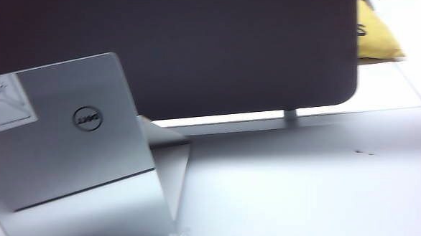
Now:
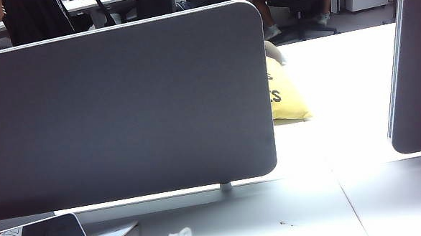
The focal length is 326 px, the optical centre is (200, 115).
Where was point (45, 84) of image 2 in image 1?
out of view
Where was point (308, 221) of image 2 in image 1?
[392, 152]
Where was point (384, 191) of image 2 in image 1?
out of view
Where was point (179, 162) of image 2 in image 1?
[240, 78]
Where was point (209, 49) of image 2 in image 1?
out of view
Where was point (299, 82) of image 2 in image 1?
[388, 27]
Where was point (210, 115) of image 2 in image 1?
[281, 19]
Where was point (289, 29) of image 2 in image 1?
hidden
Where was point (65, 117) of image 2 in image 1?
[123, 15]
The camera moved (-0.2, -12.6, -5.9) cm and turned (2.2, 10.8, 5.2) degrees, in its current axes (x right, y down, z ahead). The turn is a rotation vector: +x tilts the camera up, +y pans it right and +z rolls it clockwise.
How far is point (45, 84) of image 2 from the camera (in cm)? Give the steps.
In image 1: out of view, so can't triangulate
Depth: about 52.1 cm
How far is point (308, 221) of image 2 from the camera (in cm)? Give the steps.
In image 1: (392, 152)
Lens distortion: small
Without the rotation = (392, 152) rotated by (-2.2, -10.8, -5.2) degrees = (320, 148)
Parallax in y = 148 - 221 = -73 px
Pixels from centre = 148 - 115 = 33 px
Depth = (focal length * move down - pixels from centre * move ahead) / parallax = (326 * (-12.6) - 33 * (-5.9)) / (-73) = (-4107.6 - (-194.7)) / (-73) = -3912.9 / (-73) = 53.6 cm
